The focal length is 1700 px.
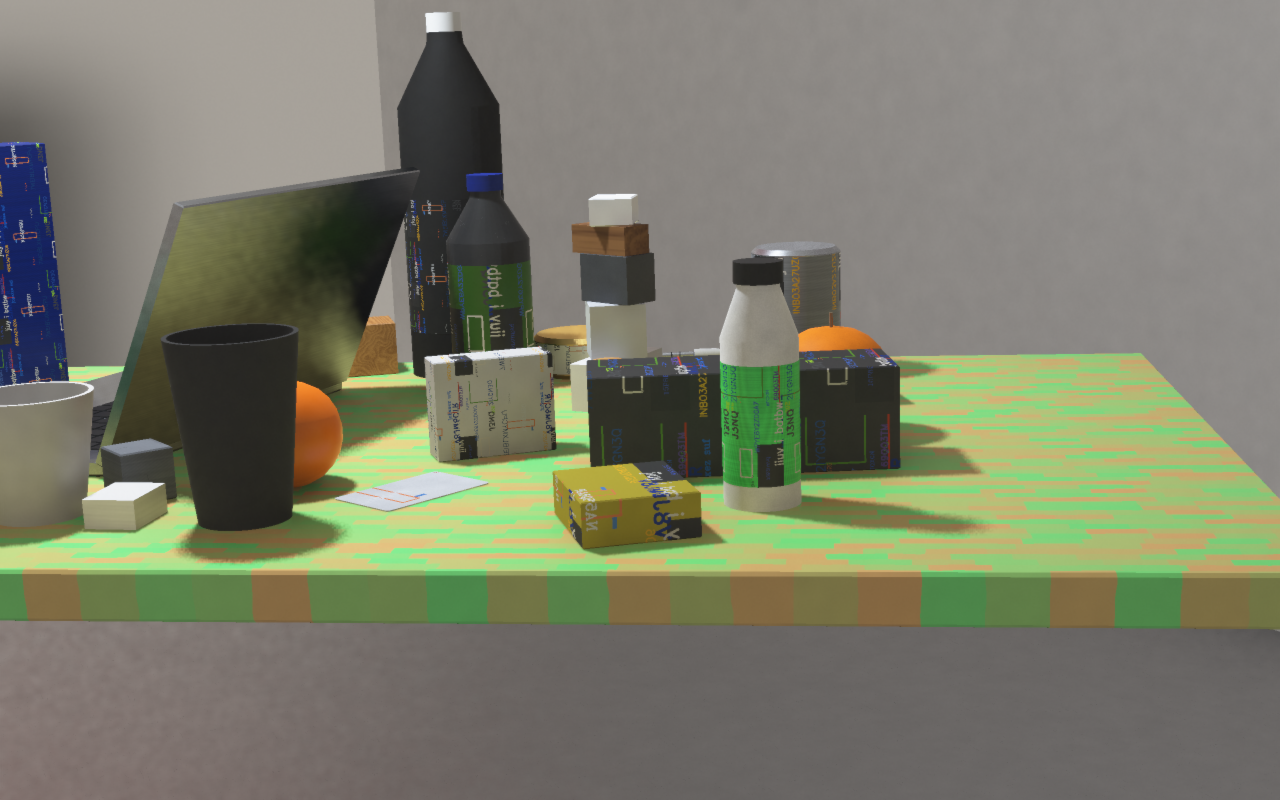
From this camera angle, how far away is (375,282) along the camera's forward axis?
1.405m

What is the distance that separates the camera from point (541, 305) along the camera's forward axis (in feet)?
17.836

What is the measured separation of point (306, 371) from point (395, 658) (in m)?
2.081

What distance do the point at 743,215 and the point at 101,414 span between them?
3.331 m

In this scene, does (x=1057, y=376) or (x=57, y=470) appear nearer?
(x=57, y=470)

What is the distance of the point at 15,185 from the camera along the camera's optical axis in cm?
144.6

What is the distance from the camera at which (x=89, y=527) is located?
103.0 centimetres

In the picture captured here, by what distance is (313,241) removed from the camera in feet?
4.178

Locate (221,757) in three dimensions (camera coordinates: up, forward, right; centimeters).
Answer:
(-61.2, 291.2, -71.6)

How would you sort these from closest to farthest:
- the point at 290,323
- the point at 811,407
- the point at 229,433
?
1. the point at 229,433
2. the point at 811,407
3. the point at 290,323

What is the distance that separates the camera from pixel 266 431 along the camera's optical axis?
1.005 m

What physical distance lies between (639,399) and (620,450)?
36 mm

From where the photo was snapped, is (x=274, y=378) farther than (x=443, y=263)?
No

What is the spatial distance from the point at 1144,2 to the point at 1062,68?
0.798ft

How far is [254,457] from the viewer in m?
1.004

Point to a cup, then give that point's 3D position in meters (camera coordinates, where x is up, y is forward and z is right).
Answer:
(236, 420), at (-0.012, 0.994, -0.236)

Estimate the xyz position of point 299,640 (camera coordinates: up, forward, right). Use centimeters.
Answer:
(-49.4, 349.3, -69.9)

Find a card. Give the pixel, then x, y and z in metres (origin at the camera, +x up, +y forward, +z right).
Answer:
(411, 491), at (-0.059, 1.090, -0.146)

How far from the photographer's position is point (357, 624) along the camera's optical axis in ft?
11.747
